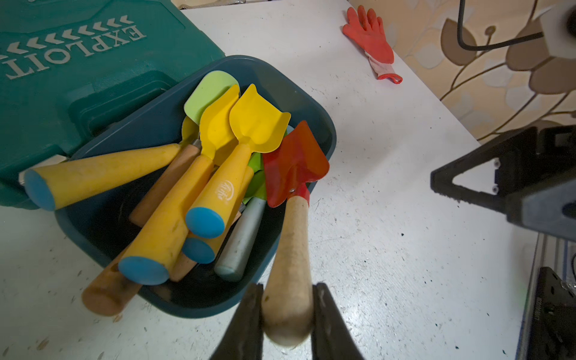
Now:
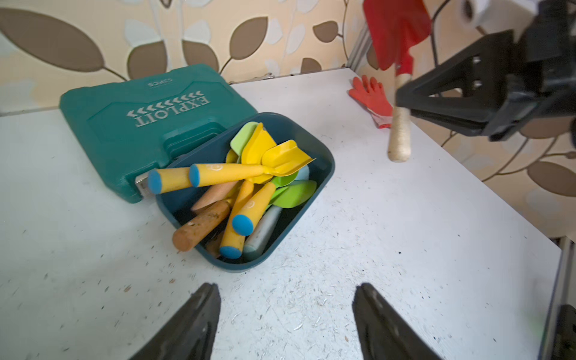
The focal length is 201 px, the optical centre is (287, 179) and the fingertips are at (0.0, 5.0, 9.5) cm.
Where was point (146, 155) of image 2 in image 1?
[34, 133]
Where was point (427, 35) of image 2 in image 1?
out of view
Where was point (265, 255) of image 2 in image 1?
[246, 279]
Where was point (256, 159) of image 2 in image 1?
[225, 129]
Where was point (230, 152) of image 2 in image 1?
[186, 120]
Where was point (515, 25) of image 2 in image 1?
out of view
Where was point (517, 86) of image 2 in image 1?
out of view
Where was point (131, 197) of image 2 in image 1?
[22, 203]
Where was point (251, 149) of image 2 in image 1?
[216, 114]
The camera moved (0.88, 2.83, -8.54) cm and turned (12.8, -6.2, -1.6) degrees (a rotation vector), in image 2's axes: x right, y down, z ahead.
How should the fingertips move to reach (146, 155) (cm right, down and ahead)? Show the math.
Match in image 1: (34, 133)
Lens distortion: small
With the camera's turn undone = (34, 133) rotated by (-12.8, 6.2, 1.6) degrees = (90, 176)
Shift in x = 90 − 146 = -56 px
Pixels from centre = 90 − 287 = -197 px
Depth = (focal length × move right − pixels from centre × move ahead) / shift = (201 × 0.88 − (-197) × (-8.54)) / (-56) = (176.88 − 1682.38) / (-56) = -1505.5 / (-56) = 26.9 cm
Right of the camera ≈ -18.9 cm
Down from the camera ≈ -3.0 cm
Offset = (right, down, depth) − fingertips = (-18.9, -3.0, 26.9) − (0.0, 5.0, 9.5) = (-18.9, -8.0, 17.4) cm
Is that point where the fingertips would close? no
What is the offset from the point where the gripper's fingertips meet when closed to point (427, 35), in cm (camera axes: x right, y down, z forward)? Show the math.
Match in image 1: out of view, so can't triangulate
Estimated depth ≈ 20.6 cm
Right of the camera ≈ 14.3 cm
Down from the camera ≈ -13.9 cm
Offset = (right, down, depth) − fingertips = (14.3, -13.9, 20.6) − (0.0, 5.0, 9.5) = (14.3, -18.9, 11.1) cm
Is that point where the fingertips would close? no
